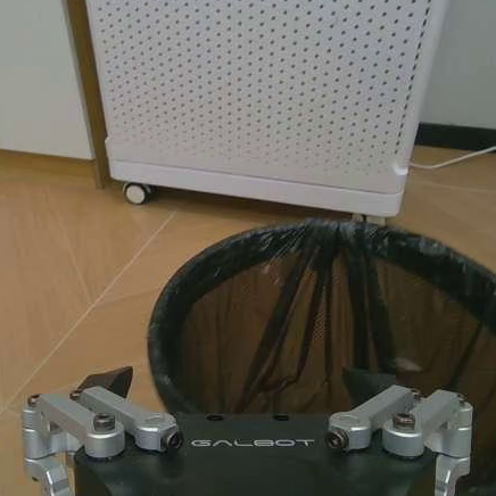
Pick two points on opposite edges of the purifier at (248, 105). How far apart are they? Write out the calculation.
True size ≈ 54.5 cm
Endpoints: (104, 105), (422, 105)
Size in pixels = 422 - 104 = 318 px
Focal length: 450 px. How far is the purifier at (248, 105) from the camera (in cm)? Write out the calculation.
Distance = focal length × true size / size in pixels = 450 × 54.5 / 318 = 77.1 cm
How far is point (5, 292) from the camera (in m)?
0.720
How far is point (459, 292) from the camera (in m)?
0.319
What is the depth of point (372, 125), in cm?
69.1
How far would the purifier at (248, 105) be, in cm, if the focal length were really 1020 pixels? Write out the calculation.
Distance = focal length × true size / size in pixels = 1020 × 54.5 / 318 = 174.8 cm
